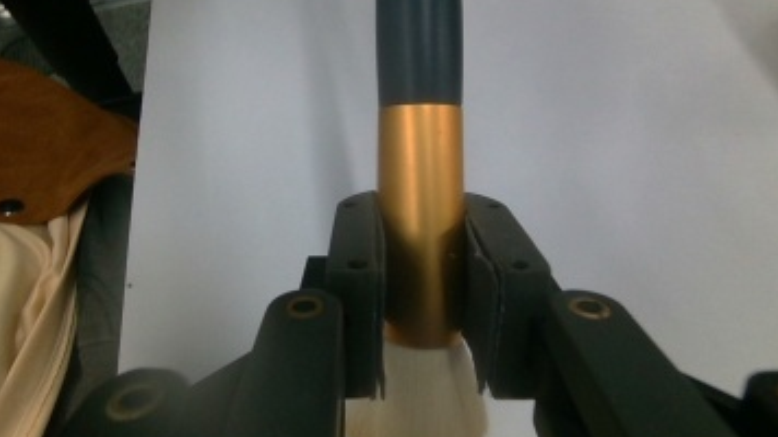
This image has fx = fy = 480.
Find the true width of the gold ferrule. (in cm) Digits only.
1.3
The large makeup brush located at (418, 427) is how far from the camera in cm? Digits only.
7.7
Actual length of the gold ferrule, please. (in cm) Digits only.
4.0
